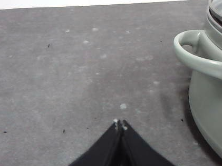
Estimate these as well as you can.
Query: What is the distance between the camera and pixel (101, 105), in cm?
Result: 33.3 cm.
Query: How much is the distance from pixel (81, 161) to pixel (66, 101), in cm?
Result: 26.3 cm.
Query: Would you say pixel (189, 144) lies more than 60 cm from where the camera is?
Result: Nope.
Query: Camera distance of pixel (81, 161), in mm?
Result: 88 mm.
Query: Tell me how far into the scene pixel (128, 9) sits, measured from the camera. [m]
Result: 0.684 m.
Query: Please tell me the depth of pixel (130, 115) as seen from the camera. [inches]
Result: 12.3 in.
